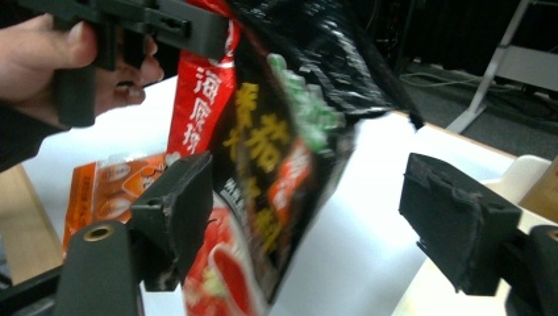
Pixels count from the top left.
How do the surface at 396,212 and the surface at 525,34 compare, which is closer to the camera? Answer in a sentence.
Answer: Measured from the camera, the closer of the surface at 396,212 and the surface at 525,34 is the surface at 396,212.
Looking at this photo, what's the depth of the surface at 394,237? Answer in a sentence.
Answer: The photo places the surface at 394,237 at a depth of 31.4 centimetres.
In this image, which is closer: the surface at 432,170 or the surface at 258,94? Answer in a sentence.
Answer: Between the surface at 432,170 and the surface at 258,94, the one more in the foreground is the surface at 432,170.
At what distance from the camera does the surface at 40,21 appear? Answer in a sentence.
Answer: Looking through the camera, the surface at 40,21 is about 17.4 centimetres away.
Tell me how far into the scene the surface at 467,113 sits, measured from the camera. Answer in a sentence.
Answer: Looking through the camera, the surface at 467,113 is about 156.1 centimetres away.
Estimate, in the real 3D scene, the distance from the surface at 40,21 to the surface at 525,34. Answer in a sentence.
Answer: The actual distance between the surface at 40,21 and the surface at 525,34 is close to 197.6 centimetres.
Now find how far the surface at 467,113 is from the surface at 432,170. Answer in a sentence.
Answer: Taking depth into account, the surface at 432,170 and the surface at 467,113 are 179.9 centimetres apart.
